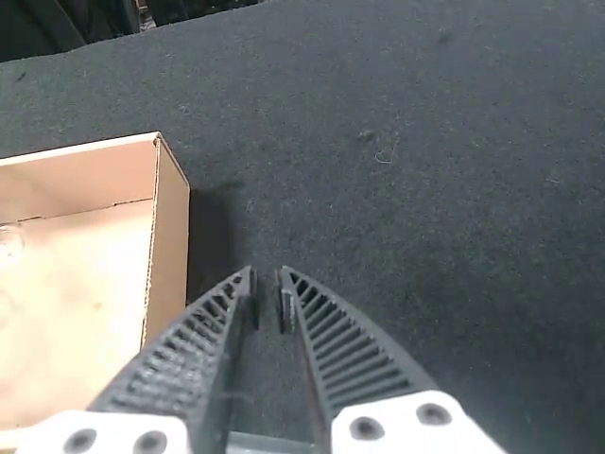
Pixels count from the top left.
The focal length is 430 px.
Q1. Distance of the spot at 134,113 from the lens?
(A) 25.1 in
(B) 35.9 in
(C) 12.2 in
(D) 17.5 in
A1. C

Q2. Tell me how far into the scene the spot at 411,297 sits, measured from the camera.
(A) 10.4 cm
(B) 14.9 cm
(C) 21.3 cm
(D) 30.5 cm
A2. C

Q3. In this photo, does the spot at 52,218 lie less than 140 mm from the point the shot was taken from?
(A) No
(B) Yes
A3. A

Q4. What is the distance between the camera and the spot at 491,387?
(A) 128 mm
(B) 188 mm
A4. B

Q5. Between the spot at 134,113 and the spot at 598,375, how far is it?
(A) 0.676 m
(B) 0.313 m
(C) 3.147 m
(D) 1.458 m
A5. B

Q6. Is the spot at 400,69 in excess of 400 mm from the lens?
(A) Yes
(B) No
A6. B

